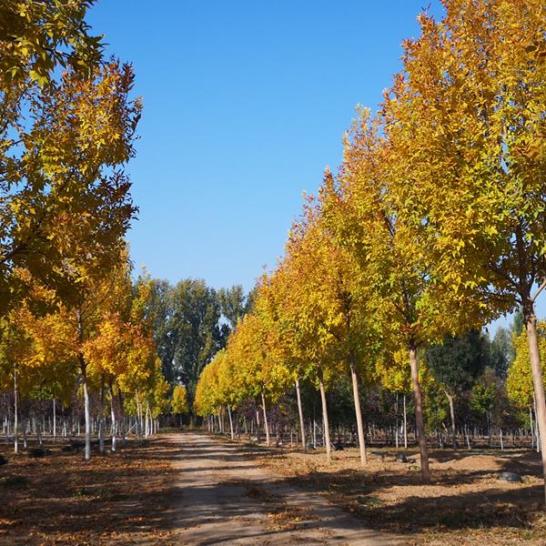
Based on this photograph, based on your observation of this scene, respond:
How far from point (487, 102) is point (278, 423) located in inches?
1894

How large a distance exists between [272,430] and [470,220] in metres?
73.8

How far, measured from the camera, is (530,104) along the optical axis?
356 inches

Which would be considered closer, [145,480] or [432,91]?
[432,91]

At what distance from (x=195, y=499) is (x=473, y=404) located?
160ft

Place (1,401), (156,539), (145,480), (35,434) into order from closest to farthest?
(156,539) → (145,480) → (1,401) → (35,434)

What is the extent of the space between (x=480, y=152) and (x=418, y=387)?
925 cm

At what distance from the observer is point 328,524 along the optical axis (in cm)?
1038

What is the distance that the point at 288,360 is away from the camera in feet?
89.4

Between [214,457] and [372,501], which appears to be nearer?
[372,501]

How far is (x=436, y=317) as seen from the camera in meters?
13.8

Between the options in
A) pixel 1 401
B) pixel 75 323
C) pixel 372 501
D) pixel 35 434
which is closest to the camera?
pixel 372 501

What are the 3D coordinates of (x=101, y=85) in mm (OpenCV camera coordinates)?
(-4014, -4398, 13406)

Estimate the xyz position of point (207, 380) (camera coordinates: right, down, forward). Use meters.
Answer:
(-8.65, 14.14, 75.12)

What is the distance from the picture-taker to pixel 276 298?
28.0 m

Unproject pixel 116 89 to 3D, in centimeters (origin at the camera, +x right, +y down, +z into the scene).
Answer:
(-365, -426, 1332)

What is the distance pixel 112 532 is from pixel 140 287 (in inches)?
1086

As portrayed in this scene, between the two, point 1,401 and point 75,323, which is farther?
point 1,401

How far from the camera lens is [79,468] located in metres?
22.7

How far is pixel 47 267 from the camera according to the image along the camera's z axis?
9.95m

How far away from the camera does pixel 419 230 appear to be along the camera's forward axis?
11.1 metres

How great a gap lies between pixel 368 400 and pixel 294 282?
31.7 meters

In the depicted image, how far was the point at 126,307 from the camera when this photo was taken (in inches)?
1222
